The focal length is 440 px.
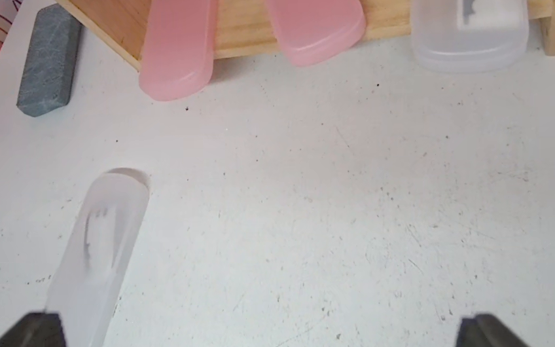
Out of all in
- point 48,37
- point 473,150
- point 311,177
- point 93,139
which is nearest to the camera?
point 473,150

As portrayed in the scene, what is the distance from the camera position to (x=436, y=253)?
0.343 metres

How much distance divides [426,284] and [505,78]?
0.553ft

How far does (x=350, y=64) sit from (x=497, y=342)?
35.8 cm

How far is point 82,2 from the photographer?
0.382 m

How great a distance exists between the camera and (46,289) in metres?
0.484

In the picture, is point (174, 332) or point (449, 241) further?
point (174, 332)

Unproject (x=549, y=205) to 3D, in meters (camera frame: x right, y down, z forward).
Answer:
(0.191, 0.018, 0.323)

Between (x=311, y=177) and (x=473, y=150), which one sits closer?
(x=473, y=150)

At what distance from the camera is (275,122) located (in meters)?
0.437

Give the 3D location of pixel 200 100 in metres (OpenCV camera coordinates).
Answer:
(-0.087, -0.079, 0.486)

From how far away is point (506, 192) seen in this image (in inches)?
13.21

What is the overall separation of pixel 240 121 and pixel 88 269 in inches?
7.88

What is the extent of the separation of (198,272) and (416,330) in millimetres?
189

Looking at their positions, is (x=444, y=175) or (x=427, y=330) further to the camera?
(x=444, y=175)

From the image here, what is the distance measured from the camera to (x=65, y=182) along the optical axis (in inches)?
20.80

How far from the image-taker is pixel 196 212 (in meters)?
0.438

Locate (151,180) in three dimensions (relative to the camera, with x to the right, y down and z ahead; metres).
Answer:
(-0.136, 0.004, 0.475)

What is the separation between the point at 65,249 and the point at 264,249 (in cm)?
22.1

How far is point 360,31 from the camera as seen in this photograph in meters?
0.345

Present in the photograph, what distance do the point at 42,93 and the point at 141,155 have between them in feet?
0.613

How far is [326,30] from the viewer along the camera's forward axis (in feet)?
1.127

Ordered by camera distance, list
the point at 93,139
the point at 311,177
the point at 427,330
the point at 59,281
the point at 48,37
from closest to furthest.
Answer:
1. the point at 427,330
2. the point at 311,177
3. the point at 59,281
4. the point at 93,139
5. the point at 48,37
